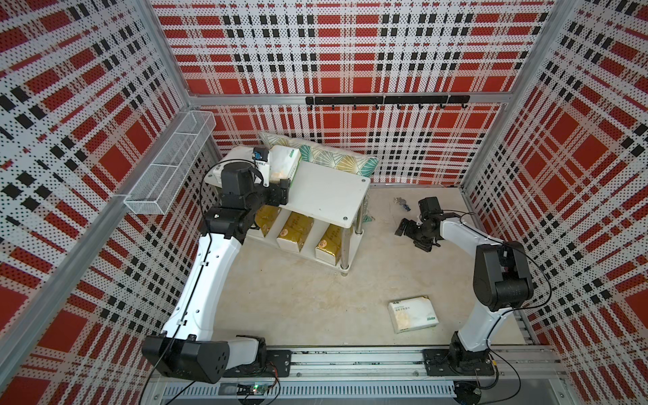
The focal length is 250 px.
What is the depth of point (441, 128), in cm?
104.8
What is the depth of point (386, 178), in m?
1.28
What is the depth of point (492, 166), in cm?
107.1
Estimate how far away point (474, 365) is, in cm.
69.1
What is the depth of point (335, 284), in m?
0.92
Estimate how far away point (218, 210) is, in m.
0.50
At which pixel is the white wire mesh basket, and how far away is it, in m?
(153, 192), 0.697 m
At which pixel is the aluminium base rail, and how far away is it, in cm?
(321, 375), 74.3 cm
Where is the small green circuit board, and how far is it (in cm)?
(257, 389), 70.1 cm
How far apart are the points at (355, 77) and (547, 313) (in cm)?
101.2
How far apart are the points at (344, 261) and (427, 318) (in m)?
0.32
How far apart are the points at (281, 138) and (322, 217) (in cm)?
34.8
